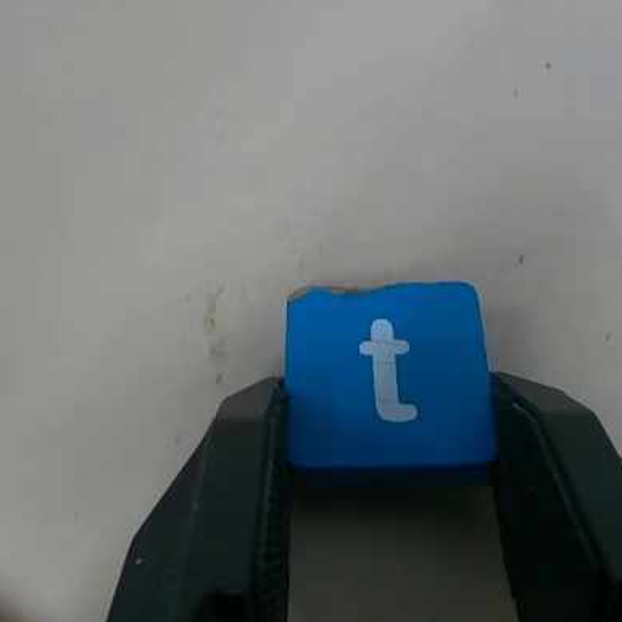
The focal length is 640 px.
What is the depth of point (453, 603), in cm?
8.8
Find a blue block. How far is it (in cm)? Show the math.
Position in the image: (387, 373)
Endpoints: (287, 388), (489, 379)
Apparent span = sqrt((489 - 287)**2 + (388 - 379)**2) = 202 px
Physical span ~ 2.9 cm
Distance from the camera = focal length * physical span / apparent span = 640 * 2.9 / 202 = 9.2 cm
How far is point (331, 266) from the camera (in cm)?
11.4
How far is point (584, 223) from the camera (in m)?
0.12
